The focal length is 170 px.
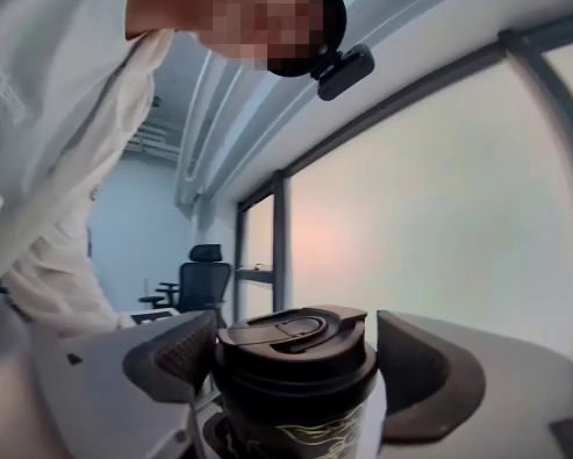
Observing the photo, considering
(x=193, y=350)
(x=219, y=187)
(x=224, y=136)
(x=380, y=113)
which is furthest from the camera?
(x=219, y=187)

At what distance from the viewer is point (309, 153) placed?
1.36 metres

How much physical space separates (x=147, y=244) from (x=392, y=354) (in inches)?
125.40

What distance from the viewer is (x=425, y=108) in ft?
2.10

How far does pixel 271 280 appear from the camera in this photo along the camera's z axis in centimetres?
154.2

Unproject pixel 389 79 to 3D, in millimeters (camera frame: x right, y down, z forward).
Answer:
(555, -814, 689)

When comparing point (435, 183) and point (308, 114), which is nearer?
point (435, 183)

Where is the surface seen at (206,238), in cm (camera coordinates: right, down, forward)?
(-118.5, 13.7, 246.3)

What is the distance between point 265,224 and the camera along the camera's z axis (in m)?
1.84

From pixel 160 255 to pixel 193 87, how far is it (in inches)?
95.23

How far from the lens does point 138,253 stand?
2.24 m

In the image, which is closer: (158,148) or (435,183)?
(435,183)

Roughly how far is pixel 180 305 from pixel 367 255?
1.66 metres

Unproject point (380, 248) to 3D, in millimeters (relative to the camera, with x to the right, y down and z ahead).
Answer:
(473, 94, 814)

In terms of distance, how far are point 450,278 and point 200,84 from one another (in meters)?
1.79

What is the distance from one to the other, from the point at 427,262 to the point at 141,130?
11.365 ft

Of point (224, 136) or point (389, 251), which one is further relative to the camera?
point (224, 136)

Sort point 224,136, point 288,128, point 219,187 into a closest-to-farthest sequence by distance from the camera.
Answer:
point 288,128
point 224,136
point 219,187

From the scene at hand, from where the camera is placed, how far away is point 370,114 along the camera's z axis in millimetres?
898

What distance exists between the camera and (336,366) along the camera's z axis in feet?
0.18

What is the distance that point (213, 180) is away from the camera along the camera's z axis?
2.06 meters

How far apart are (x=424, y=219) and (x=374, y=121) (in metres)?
0.68

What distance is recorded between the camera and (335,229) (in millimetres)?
1080
